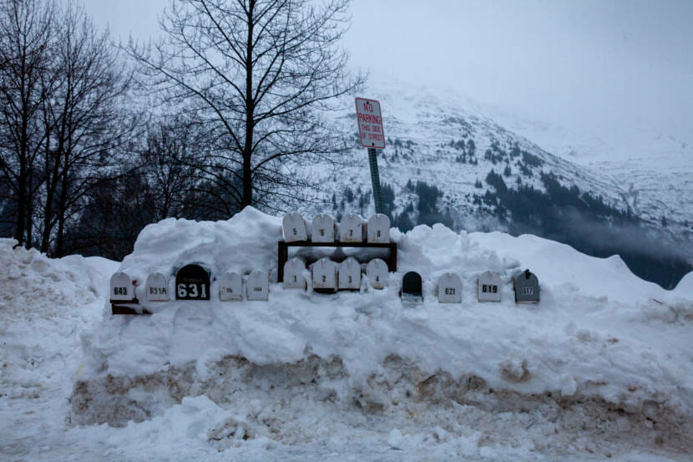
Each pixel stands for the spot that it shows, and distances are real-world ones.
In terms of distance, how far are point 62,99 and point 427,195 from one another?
1112cm

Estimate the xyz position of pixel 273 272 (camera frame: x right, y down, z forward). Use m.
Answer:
(-0.78, 0.44, 4.98)

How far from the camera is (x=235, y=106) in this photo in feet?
32.5

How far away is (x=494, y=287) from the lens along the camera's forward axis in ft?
15.6

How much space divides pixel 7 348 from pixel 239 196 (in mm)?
5476

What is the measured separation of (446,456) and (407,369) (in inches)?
34.0

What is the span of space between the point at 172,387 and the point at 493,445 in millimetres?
2895

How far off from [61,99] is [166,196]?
4.02 metres

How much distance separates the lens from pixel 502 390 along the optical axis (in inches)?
166

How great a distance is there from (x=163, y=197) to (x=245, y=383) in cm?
1280

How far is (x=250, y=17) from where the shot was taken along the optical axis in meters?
9.58

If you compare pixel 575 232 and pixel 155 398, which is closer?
pixel 155 398

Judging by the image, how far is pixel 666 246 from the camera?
783 cm

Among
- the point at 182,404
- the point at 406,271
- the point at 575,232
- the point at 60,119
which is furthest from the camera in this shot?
the point at 60,119

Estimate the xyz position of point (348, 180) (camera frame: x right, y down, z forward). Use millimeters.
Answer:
(50, -1220, 11242)

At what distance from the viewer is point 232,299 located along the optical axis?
475cm

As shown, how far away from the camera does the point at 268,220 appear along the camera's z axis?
5.30 metres

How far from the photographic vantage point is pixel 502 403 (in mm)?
4195

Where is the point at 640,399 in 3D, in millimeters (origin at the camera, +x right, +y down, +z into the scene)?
(2531, 1450, 4035)

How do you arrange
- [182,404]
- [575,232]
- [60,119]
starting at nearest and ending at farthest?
[182,404], [575,232], [60,119]

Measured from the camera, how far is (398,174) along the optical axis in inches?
610

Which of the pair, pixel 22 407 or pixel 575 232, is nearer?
pixel 22 407

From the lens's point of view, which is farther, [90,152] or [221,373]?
[90,152]
